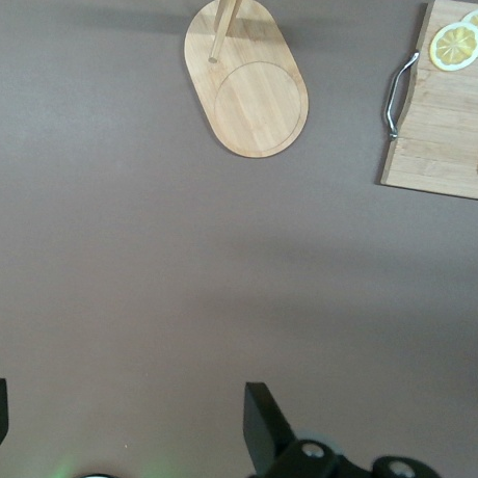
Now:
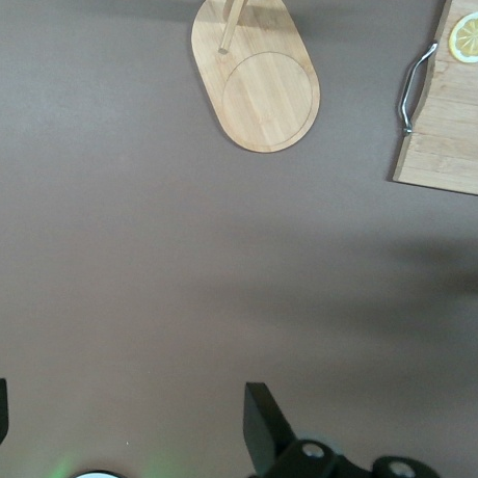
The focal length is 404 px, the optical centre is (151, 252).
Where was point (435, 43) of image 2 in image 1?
[417, 52]
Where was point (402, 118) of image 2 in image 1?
[388, 124]
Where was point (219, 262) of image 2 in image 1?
[214, 265]
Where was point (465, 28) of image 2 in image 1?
[444, 38]
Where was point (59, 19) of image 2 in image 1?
[57, 32]
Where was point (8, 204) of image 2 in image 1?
[8, 210]
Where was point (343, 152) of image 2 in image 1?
[332, 156]
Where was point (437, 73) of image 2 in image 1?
[420, 80]
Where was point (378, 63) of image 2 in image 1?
[364, 72]
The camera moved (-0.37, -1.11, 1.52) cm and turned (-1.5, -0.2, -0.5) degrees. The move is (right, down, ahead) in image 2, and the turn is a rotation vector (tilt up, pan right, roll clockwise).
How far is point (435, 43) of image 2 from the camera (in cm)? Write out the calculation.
Match in image 1: (417, 52)
Lens distortion: small
Corrected for the turn = (417, 52) rotated by (1.5, 0.2, 0.5) degrees = (424, 41)
Shift in x = 424 - 435 = -11 px
Pixels from centre = 424 - 151 = 273 px
Depth = (focal length × move right - pixels from centre × move ahead) / shift = (404 × (-0.37) - 273 × 1.52) / (-11) = (-149.48 - 414.96) / (-11) = -564.44 / (-11) = 51.3 cm
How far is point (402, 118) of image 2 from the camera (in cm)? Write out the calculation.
Match in image 1: (388, 124)
Lens distortion: small
Corrected for the turn = (388, 124) rotated by (1.5, 0.2, 0.5) degrees = (393, 114)
Shift in x = 393 - 402 = -9 px, too small to triangulate
Depth by eye ≈ 53.7 cm
